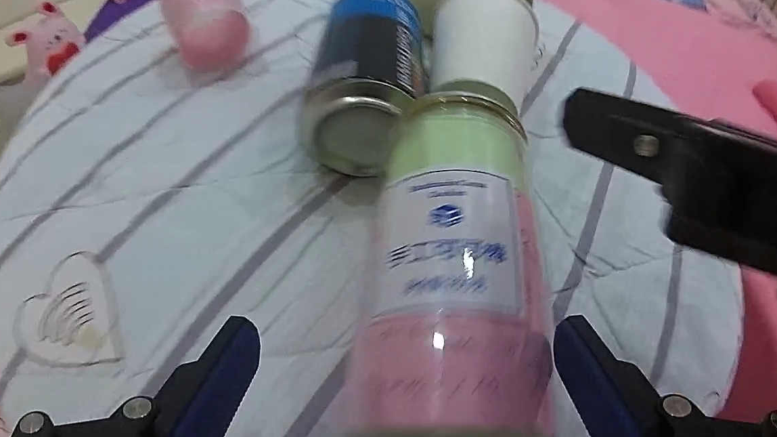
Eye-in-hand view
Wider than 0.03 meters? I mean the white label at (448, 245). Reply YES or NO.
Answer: YES
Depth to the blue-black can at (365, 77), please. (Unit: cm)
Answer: 17.8 centimeters
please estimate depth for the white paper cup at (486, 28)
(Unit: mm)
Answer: 222 millimeters
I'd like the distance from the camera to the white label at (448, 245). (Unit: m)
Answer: 0.121 meters
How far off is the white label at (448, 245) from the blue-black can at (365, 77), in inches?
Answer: 3.7 inches
